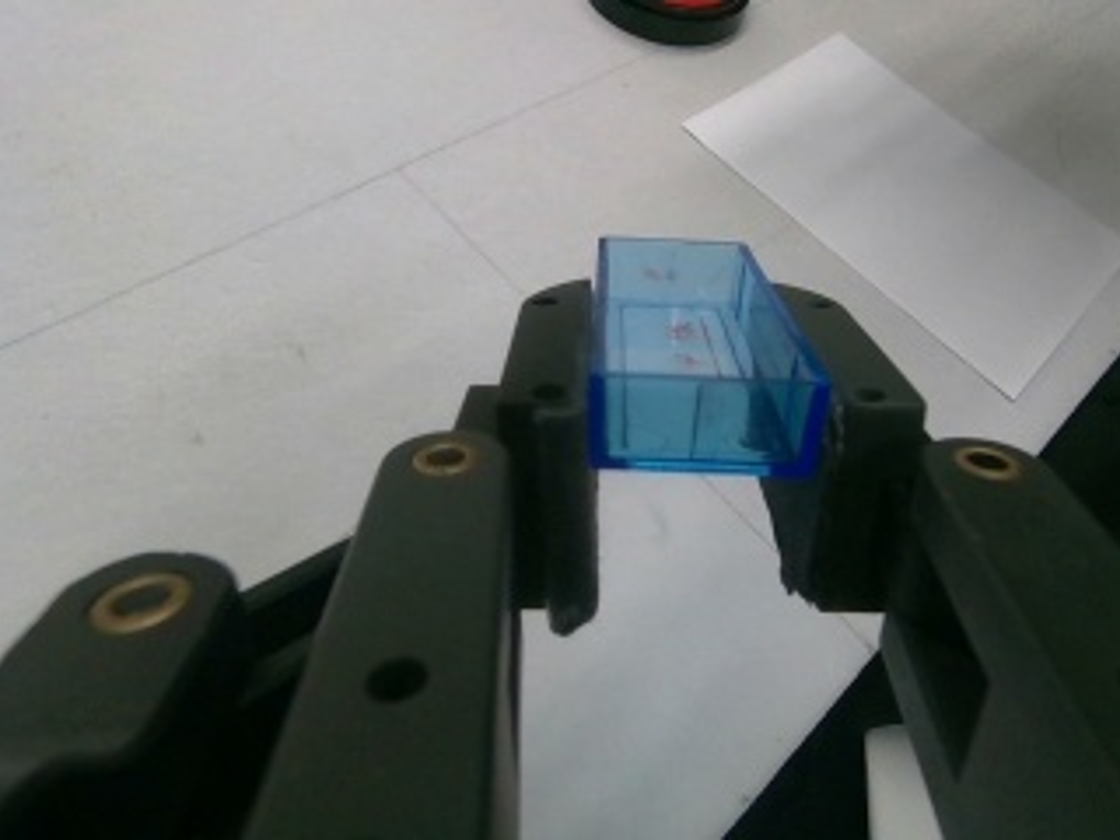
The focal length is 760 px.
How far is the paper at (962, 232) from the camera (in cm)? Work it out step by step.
Physical size: about 14.8 cm
Edge pixels: (770, 73), (1072, 323)
Apparent size = sqrt((1072 - 770)^2 + (323 - 73)^2) = 392 px
Distance = focal length * physical size / apparent size = 760 * 14.8 / 392 = 28.7 cm
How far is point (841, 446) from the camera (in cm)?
8.5
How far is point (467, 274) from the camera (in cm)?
22.5
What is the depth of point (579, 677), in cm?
17.5
